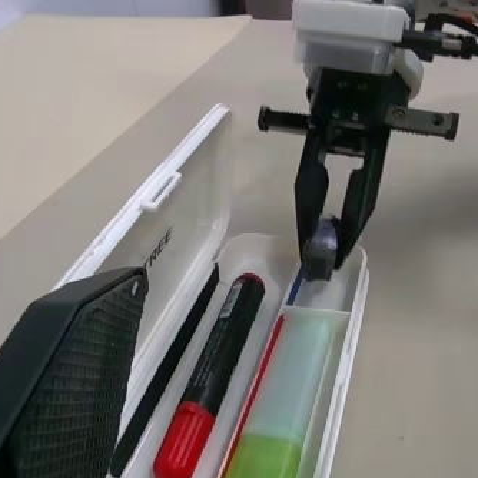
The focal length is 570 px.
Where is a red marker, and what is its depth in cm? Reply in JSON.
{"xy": [193, 420], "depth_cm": 23.3}
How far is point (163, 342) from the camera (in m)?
0.269
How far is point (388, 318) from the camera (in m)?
0.289
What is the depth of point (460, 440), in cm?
22.9
